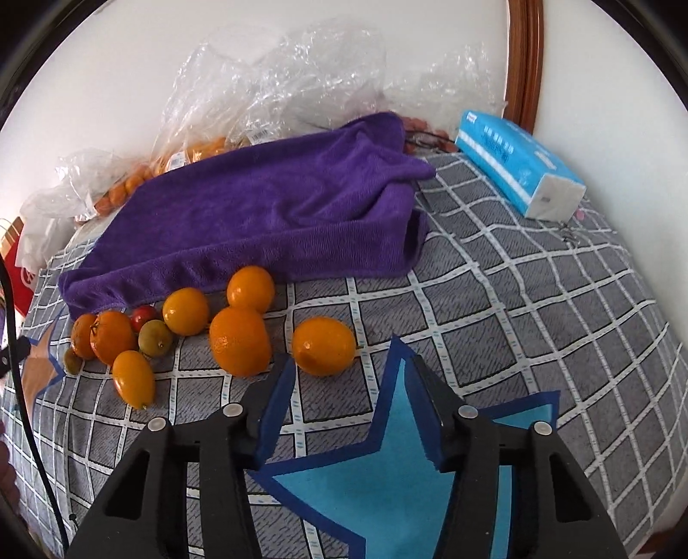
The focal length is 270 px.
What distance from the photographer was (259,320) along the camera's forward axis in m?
0.136

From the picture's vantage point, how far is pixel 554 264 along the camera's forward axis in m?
0.166

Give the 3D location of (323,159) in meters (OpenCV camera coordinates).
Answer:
(-0.031, -0.160, 0.289)

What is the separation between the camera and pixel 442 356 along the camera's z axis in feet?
0.455

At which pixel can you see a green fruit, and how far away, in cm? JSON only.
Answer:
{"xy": [155, 338], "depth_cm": 14.0}

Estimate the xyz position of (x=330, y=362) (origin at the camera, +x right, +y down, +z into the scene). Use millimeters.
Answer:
(-9, 35, 129)

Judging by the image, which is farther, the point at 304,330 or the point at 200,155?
the point at 200,155

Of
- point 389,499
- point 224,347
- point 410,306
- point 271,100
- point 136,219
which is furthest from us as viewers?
point 271,100

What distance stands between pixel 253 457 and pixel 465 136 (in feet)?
1.176

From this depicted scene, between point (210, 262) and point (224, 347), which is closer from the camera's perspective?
point (224, 347)

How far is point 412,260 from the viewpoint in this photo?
0.181m

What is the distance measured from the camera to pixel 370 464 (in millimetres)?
105

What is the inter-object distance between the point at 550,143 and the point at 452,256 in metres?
0.451

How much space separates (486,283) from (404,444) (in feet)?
0.353

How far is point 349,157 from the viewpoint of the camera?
0.267 meters

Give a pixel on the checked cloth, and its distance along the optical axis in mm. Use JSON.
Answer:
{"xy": [494, 301], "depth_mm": 144}

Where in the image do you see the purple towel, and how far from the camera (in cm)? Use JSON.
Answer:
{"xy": [275, 206], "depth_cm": 22.9}

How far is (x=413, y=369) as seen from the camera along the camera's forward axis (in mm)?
103

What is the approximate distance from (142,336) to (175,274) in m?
0.052

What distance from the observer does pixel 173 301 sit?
0.485 feet
